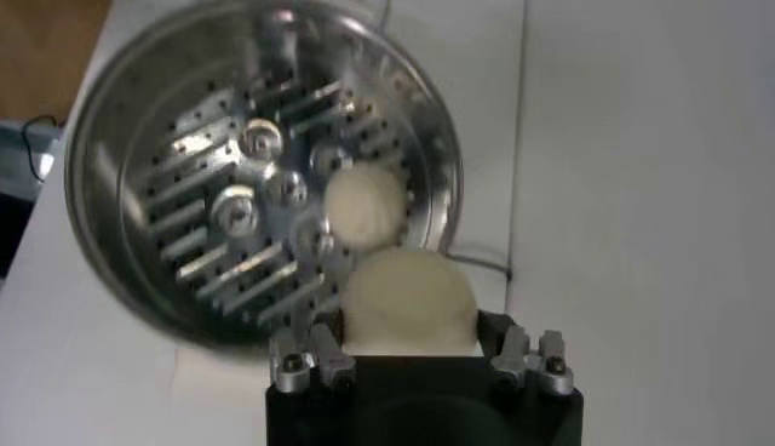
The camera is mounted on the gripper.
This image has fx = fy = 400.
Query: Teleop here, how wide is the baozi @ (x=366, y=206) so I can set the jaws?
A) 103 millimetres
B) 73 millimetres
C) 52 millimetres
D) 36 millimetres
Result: B)
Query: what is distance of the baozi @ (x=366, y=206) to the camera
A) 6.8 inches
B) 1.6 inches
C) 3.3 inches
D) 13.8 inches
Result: D)
